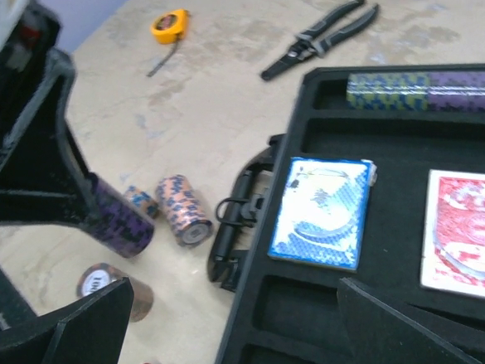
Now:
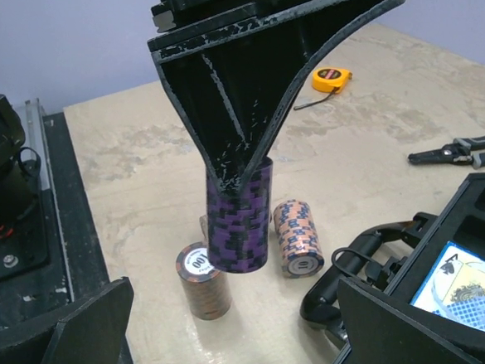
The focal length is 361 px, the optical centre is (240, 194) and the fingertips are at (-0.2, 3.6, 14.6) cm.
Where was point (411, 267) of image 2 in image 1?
[272, 196]
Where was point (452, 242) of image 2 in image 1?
[297, 156]
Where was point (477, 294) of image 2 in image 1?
[321, 198]
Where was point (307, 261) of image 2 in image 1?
[196, 229]
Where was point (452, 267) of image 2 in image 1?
[299, 182]
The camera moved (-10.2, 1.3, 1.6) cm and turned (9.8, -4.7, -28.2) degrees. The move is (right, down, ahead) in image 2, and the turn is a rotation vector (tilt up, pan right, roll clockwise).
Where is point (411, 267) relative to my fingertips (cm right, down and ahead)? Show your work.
Match in image 1: (272, 196)
Lens distortion: small
Corrected for the turn = (272, 196) rotated by (-9.8, 4.7, 28.2) degrees = (282, 279)
Shift in x = 282 - 411 = -129 px
Pixels from centre = 282 - 240 = 42 px
Depth = (focal length * move right - pixels from centre * move ahead) / shift = (361 * (-10.2) - 42 * 1.6) / (-129) = (-3682.2 - 67.2) / (-129) = -3749.4 / (-129) = 29.1 cm
Right of the camera = (x - centre x) * depth / focal length = (411 - 240) * 29.1 / 361 = 13.8 cm
Down from the camera = (y - centre y) * depth / focal length = (267 - 194) * 29.1 / 361 = 5.9 cm
From the fingertips = (right, down, depth) - fingertips = (13.8, 5.9, 29.1) - (-0.2, 3.6, 14.6) = (14.0, 2.3, 14.5) cm
Between the fingers? no
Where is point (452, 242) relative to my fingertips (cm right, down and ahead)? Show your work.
Match in image 1: (297, 156)
Lens distortion: small
Corrected for the turn = (297, 156) rotated by (-9.8, 4.7, 28.2) degrees = (323, 255)
Shift in x = 323 - 452 = -129 px
Pixels from centre = 323 - 240 = 83 px
Depth = (focal length * move right - pixels from centre * move ahead) / shift = (361 * (-10.2) - 83 * 1.6) / (-129) = (-3682.2 - 132.8) / (-129) = -3815 / (-129) = 29.6 cm
Right of the camera ~ 17.6 cm
Down from the camera ~ 4.0 cm
From the fingertips = (right, down, depth) - fingertips = (17.6, 4.0, 29.6) - (-0.2, 3.6, 14.6) = (17.8, 0.4, 15.0) cm
Between the fingers? no
